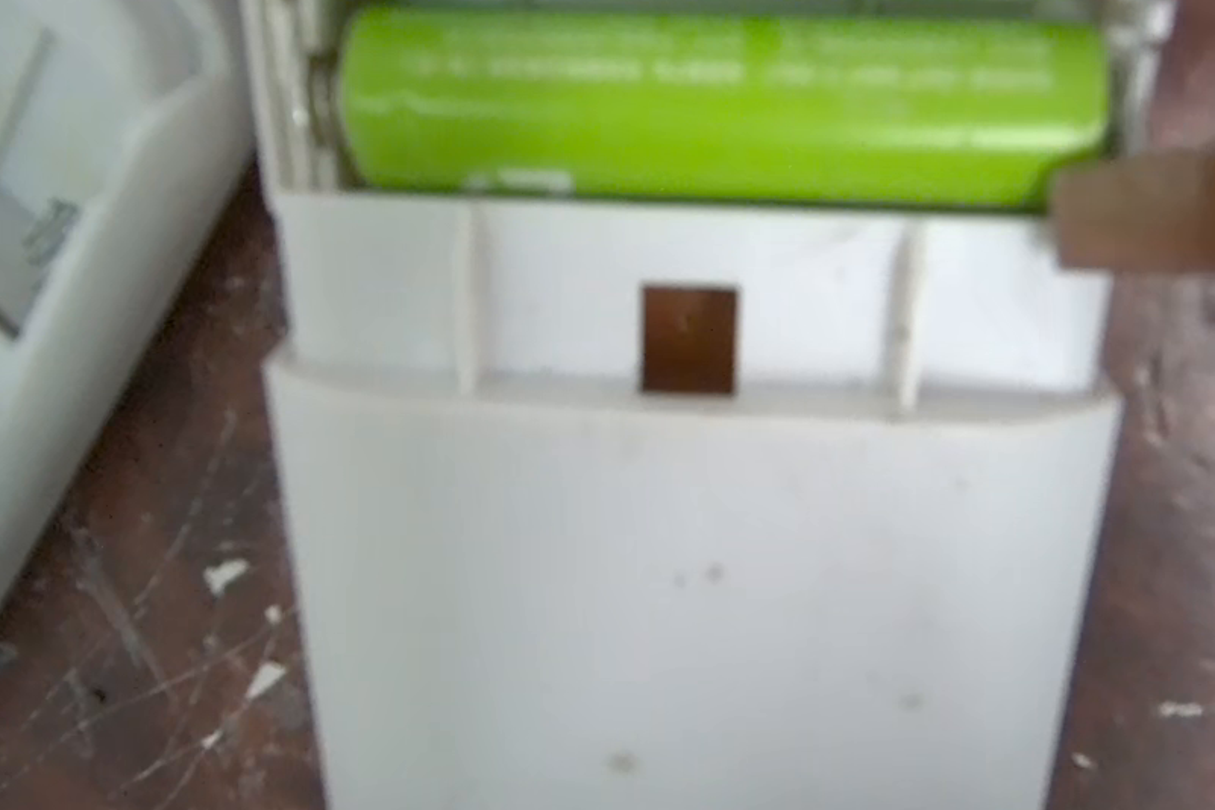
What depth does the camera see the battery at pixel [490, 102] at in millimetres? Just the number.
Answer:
61
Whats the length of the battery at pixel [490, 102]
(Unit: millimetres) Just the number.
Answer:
45
